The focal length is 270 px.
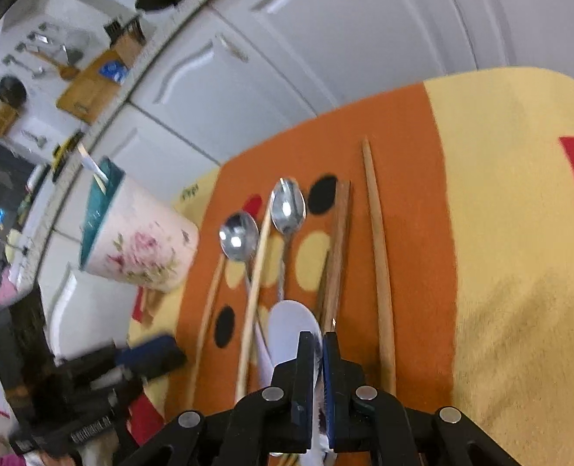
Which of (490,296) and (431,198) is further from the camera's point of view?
(431,198)

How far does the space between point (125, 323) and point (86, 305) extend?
13.7 cm

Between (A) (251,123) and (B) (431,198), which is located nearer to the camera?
(B) (431,198)

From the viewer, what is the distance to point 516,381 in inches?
2.70

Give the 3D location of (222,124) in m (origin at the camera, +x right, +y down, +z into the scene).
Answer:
(-0.210, -0.355, 0.800)

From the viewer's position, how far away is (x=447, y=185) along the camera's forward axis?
135 millimetres

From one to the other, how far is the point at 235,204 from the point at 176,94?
63.6 cm

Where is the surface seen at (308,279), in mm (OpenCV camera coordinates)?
(14, 30, 170)

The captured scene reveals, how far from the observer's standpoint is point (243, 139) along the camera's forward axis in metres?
0.86

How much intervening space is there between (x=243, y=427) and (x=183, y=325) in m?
0.22

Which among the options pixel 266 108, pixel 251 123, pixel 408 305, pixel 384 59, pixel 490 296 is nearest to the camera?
pixel 490 296

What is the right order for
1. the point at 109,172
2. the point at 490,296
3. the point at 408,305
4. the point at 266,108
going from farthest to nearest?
the point at 266,108, the point at 109,172, the point at 408,305, the point at 490,296

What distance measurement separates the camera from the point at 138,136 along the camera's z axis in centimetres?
74.7

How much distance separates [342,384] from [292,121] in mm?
771

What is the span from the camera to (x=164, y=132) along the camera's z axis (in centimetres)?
82.5

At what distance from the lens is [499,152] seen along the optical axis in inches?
4.69

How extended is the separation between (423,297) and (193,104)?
83.0 centimetres

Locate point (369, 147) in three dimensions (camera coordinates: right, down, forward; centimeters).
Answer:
(6.0, -6.6, 18.8)

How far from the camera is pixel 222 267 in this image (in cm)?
24.2

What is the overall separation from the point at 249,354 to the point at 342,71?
0.63 m

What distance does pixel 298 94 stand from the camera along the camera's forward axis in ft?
2.12

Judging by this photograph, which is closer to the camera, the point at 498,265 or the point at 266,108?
the point at 498,265

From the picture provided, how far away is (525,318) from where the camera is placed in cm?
7.9
